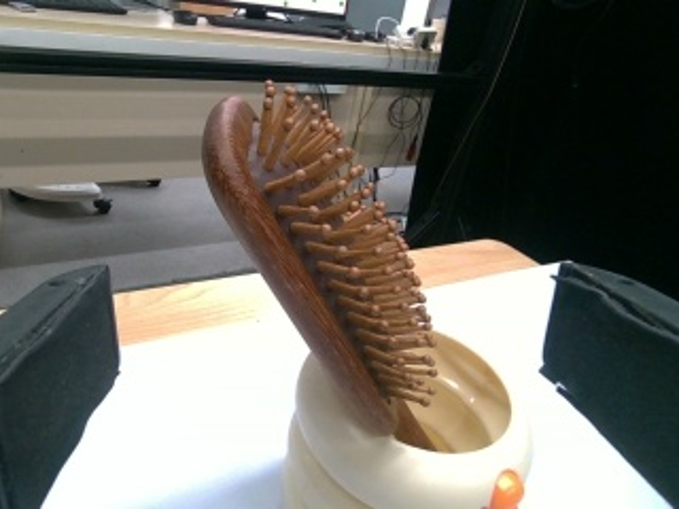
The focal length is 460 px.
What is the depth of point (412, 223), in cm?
150.5
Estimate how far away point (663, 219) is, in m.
1.095
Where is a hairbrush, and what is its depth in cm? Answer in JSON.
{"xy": [325, 247], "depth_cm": 12.7}
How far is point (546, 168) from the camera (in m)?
1.379
